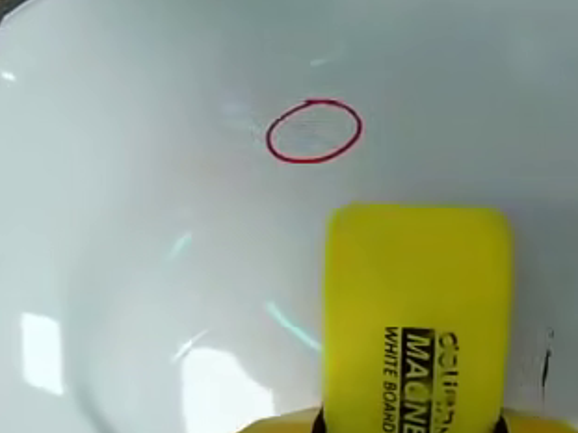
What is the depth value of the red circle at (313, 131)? Roughly 141 millimeters from the viewpoint.
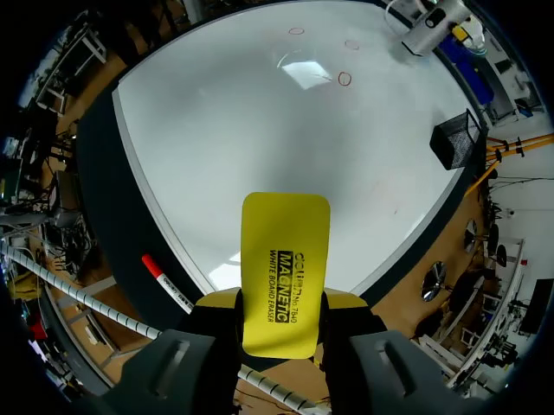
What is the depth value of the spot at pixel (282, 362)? Roughly 225 millimeters from the viewpoint.
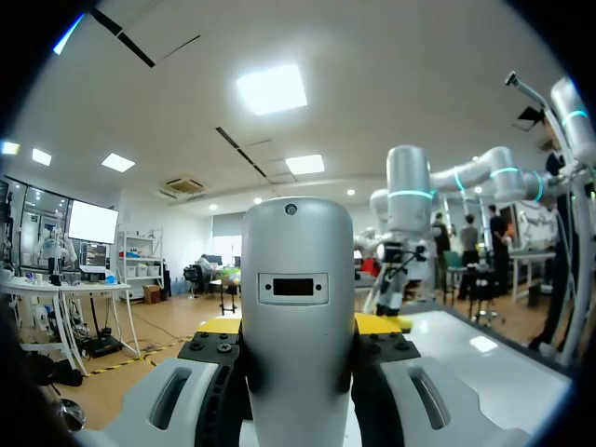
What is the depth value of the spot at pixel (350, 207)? Roughly 5128 millimeters from the viewpoint.
